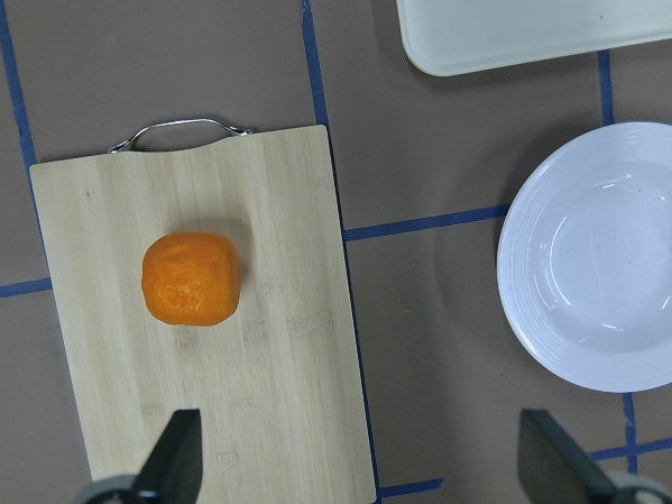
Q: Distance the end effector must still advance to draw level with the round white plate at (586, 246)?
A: 295 millimeters along the approach axis.
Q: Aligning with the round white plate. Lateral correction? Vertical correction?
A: Shift 219 millimeters right and 16 millimeters up.
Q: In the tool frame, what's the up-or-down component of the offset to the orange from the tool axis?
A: Go 11 millimeters up.
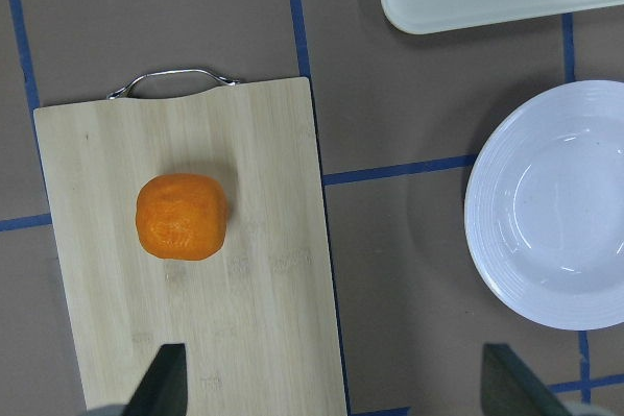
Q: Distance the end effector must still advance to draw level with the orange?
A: 210 millimeters along the approach axis.
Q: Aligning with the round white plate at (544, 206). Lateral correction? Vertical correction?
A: Shift 220 millimeters right and 2 millimeters up.
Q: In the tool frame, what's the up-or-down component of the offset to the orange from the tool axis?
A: Go 15 millimeters up.
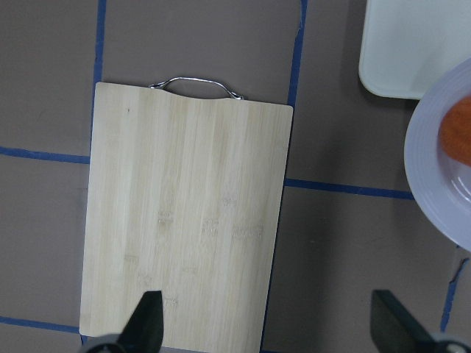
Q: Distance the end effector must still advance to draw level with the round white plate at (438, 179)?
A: 206 millimeters along the approach axis.
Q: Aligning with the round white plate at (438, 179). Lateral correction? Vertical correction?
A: Shift 199 millimeters right and 33 millimeters up.
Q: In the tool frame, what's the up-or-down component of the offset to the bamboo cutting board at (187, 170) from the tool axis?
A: Go 36 millimeters up.
